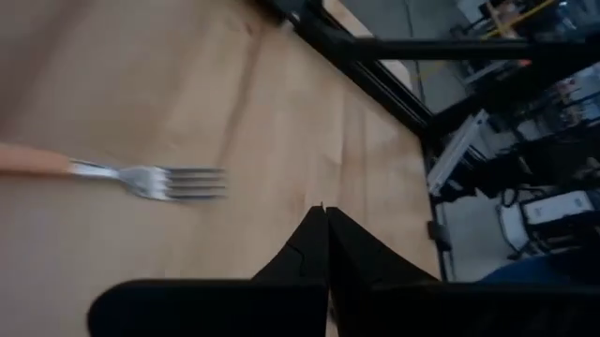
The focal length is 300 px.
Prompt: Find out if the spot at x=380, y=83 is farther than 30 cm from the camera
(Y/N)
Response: Y.

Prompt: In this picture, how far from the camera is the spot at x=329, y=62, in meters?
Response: The depth is 0.413 m.

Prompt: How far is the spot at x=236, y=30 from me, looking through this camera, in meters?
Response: Estimated at 0.307 m.

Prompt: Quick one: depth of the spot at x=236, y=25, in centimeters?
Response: It's roughly 31.0 cm from the lens.

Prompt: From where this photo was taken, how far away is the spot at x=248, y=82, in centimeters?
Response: I'd say 29.1 cm.

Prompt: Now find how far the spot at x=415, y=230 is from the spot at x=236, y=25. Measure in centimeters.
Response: Close to 32.7 cm.

